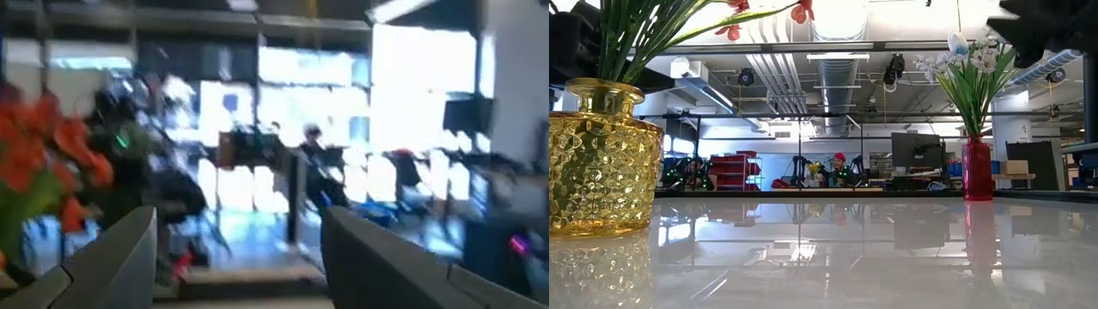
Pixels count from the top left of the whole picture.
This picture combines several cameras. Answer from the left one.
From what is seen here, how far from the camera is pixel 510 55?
4.946 metres

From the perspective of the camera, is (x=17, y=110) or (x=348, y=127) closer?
(x=17, y=110)

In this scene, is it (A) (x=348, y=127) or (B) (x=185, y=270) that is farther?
(A) (x=348, y=127)

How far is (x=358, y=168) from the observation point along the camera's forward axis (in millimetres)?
5073

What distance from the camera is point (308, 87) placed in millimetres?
4983

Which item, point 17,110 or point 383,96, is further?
point 383,96

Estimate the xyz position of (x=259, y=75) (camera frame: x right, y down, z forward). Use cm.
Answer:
(-16.8, -82.8, 486.6)

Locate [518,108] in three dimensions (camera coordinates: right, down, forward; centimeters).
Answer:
(237.5, -45.5, 488.8)

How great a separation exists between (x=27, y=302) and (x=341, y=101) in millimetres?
5082

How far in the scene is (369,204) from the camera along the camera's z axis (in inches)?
197.31

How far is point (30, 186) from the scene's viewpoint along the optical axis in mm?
401

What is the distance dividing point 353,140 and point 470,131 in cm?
131.4

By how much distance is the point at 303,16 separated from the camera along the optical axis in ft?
16.142

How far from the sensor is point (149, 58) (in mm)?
4616

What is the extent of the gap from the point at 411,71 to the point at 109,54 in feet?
10.458

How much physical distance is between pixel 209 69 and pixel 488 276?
306.9 centimetres

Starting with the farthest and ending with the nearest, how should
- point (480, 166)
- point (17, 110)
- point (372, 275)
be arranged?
point (480, 166) → point (17, 110) → point (372, 275)

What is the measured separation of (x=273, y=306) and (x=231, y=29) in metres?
4.351

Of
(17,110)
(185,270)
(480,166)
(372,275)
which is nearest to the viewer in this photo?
(372,275)

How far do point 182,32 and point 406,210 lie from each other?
9.721 feet

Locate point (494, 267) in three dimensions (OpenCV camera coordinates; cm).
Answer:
(146.9, 76.0, 333.9)

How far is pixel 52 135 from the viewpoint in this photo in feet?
1.312

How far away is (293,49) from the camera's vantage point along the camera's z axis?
194.64 inches
